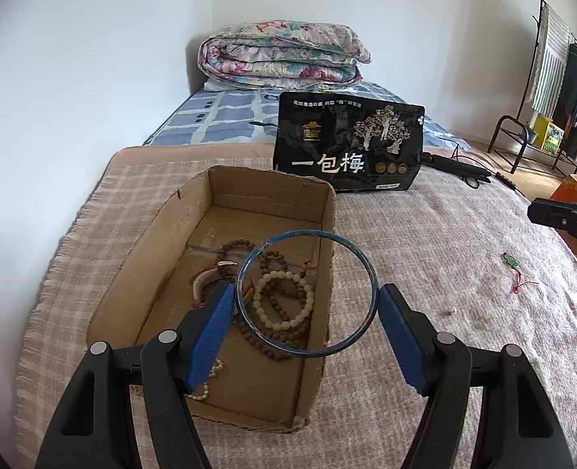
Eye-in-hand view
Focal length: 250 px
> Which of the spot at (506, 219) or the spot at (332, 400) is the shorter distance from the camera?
spot at (332, 400)
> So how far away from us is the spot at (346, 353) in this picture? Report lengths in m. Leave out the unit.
0.211
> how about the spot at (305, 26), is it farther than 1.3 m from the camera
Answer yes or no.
No.
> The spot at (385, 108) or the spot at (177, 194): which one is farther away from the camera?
spot at (385, 108)
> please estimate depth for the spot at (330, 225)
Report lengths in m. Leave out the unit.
0.253
